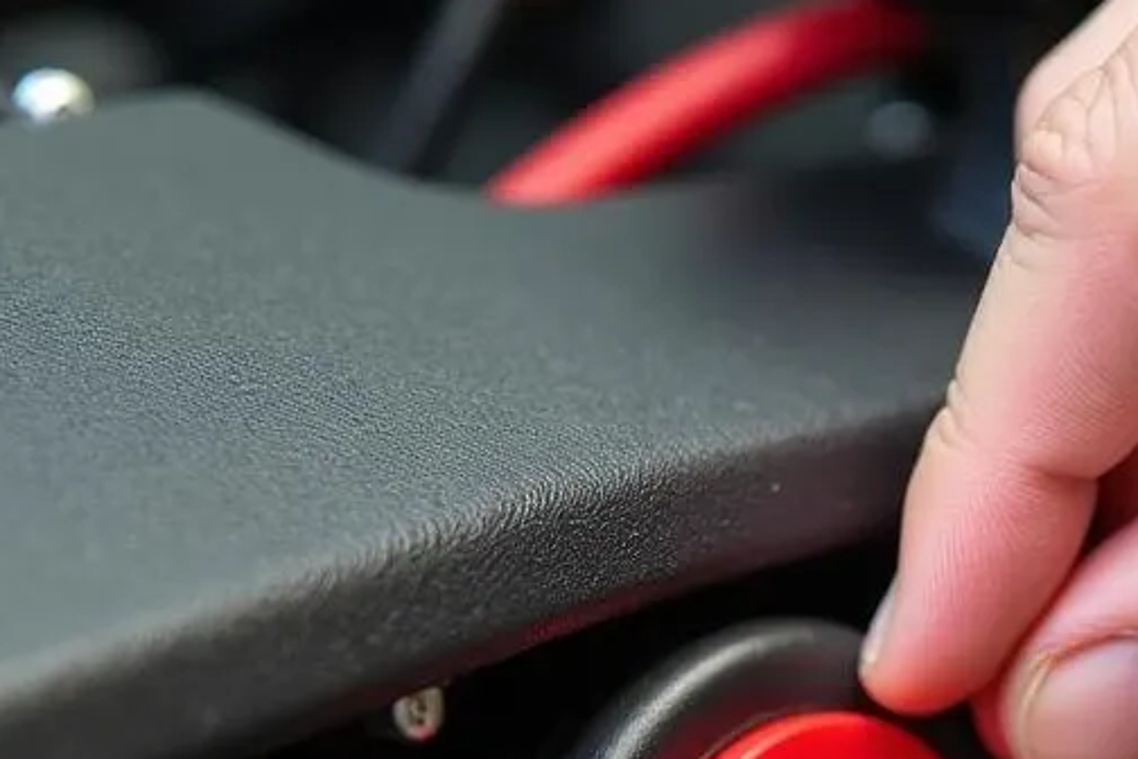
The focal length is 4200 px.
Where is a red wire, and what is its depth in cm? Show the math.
Position in the image: (710, 98)
Opposite edges: (493, 195), (899, 10)
Size in the image = sqrt((899 - 493)^2 + (195 - 10)^2) = 446 px
Real size ≈ 5.2 cm
Distance from the camera = focal length * real size / size in the image = 4200 * 5.2 / 446 = 49.0 cm
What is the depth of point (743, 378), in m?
0.41
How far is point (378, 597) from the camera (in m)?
0.37
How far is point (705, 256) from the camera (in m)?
0.44
